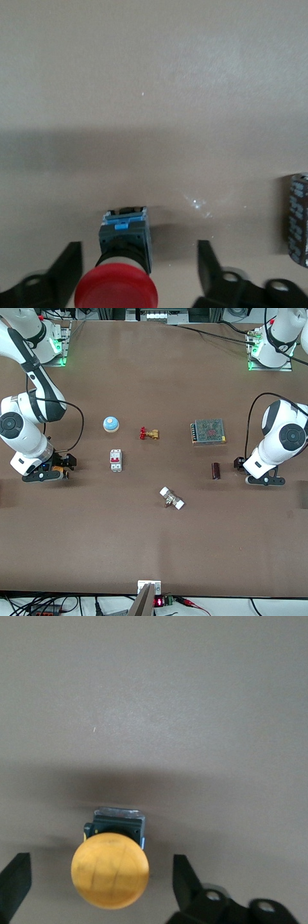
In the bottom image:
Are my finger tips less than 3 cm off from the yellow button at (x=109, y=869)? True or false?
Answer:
false
